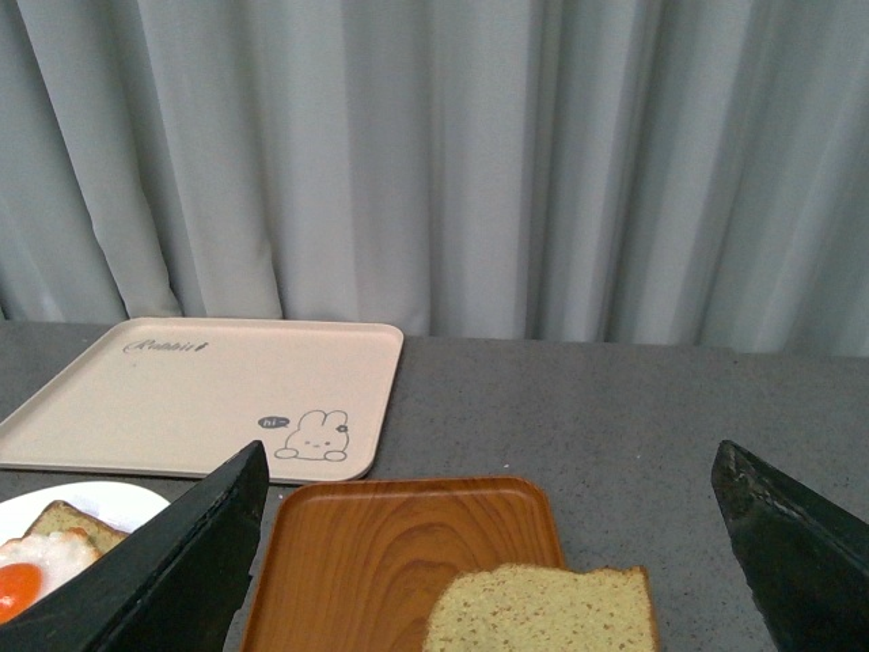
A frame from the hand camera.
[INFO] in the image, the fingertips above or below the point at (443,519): above
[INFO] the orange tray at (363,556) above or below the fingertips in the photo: below
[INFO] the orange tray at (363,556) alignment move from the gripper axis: left by 6 cm, then down by 28 cm
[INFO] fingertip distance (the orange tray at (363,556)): 35 cm
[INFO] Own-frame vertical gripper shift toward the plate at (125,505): down
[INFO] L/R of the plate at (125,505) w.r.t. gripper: left
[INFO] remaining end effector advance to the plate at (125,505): 22 cm
